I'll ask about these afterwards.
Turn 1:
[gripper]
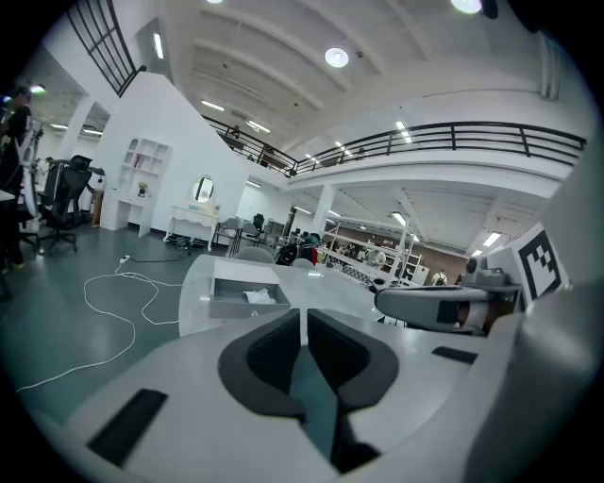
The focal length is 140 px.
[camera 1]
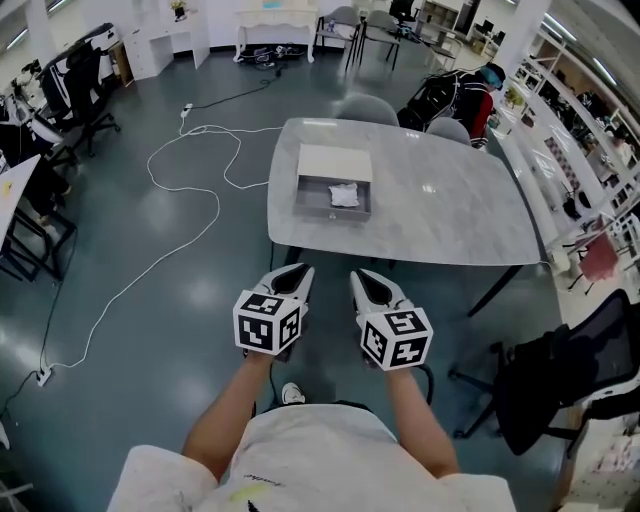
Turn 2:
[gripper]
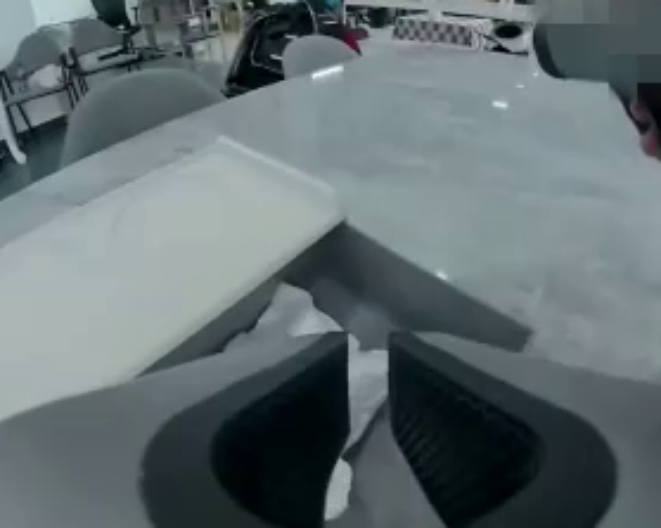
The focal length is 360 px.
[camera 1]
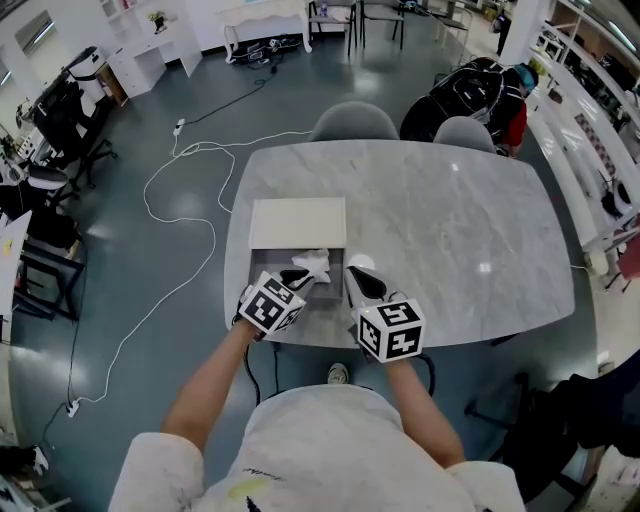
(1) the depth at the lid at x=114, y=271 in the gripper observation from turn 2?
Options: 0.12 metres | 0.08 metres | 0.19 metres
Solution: 0.19 metres
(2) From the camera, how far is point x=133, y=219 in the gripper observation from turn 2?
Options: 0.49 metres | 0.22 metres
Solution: 0.22 metres
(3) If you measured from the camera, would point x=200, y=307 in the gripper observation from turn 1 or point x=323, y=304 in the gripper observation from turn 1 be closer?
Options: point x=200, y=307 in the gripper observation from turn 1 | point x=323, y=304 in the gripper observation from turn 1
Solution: point x=200, y=307 in the gripper observation from turn 1
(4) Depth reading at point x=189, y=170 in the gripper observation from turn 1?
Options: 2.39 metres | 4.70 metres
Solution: 2.39 metres
